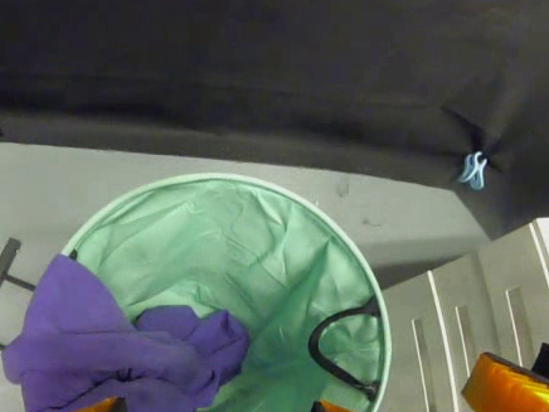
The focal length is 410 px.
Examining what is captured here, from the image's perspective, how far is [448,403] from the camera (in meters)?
0.546

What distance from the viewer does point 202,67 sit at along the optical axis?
0.684 m

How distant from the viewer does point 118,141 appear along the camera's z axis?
837 mm

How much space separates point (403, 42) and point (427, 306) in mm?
528

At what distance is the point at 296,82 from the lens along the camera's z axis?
0.749 m

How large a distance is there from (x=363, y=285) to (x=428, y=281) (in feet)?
0.739

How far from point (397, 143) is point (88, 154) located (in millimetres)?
743

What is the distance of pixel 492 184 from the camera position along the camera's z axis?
1167mm

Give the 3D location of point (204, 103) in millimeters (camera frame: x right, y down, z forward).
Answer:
(-135, -234, 774)

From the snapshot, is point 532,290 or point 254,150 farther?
point 254,150

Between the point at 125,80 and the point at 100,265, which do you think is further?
the point at 125,80

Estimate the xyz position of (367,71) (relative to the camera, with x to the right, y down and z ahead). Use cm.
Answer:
(18.5, -29.9, 73.5)

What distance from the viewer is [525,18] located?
1.908 ft

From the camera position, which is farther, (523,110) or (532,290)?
(523,110)

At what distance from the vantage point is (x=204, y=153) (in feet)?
3.006

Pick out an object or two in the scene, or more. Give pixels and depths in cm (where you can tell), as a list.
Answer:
- purple garment (110, 363)
- grey floor (15, 197): 75.7 cm
- black loop handle (336, 348): 42.7 cm
- round green laundry hamper (292, 222): 46.8 cm

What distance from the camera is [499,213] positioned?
1.206 m

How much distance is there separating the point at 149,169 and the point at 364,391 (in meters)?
0.722
